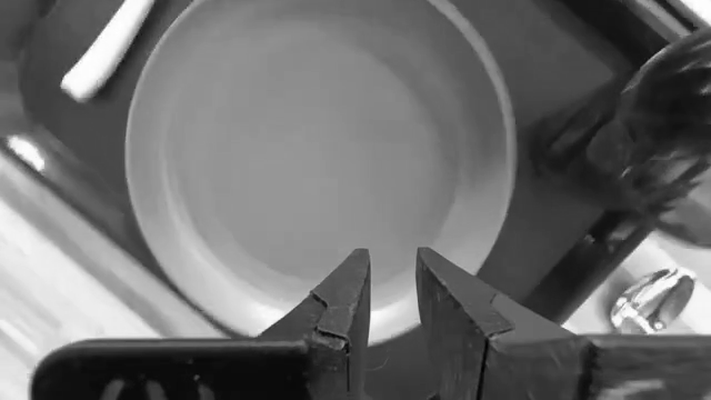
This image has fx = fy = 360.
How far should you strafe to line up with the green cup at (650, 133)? Right: 10.8 centimetres
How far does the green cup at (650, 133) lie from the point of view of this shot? 14.8 centimetres
